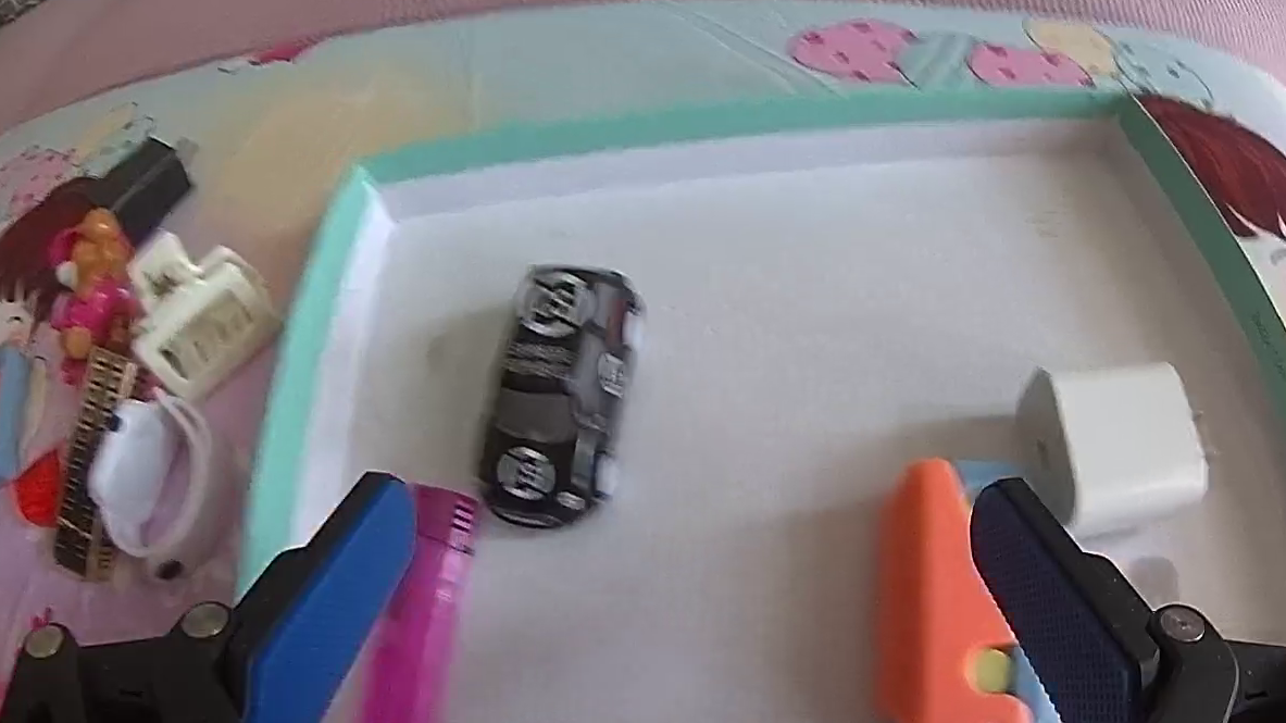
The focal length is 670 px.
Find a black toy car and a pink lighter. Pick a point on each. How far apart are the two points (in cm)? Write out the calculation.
Black toy car: pixel (551, 460), depth ~ 15.3 cm
Pink lighter: pixel (417, 627), depth ~ 13.5 cm
Offset in the image plane ~ 5.1 cm
Depth offset = 15.3 - 13.5 = 1.8 cm
Straight-line distance = sqrt(offset in the image plane**2 + depth offset**2) = sqrt(5.1**2 + 1.8**2) = 5.4 cm
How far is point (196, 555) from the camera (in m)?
0.155
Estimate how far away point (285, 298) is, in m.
0.217
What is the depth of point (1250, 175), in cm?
21.8
